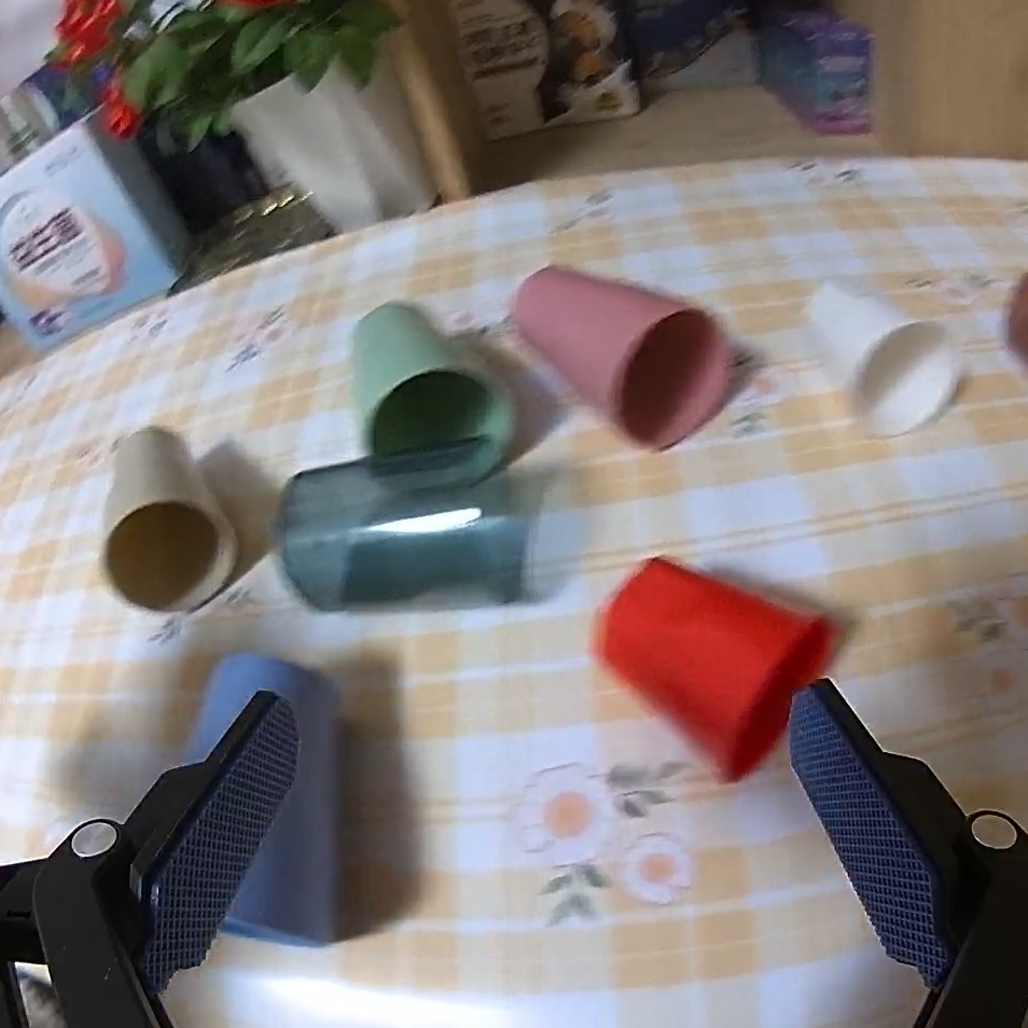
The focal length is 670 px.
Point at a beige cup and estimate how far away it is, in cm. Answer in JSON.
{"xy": [168, 530], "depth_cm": 34.1}
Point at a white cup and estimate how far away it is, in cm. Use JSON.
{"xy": [892, 364], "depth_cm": 29.0}
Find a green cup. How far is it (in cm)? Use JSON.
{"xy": [426, 393], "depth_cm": 34.5}
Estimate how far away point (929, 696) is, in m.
0.222
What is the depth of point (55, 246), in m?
0.575
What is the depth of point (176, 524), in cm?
34.5
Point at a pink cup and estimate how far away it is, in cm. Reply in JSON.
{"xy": [599, 341], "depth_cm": 28.5}
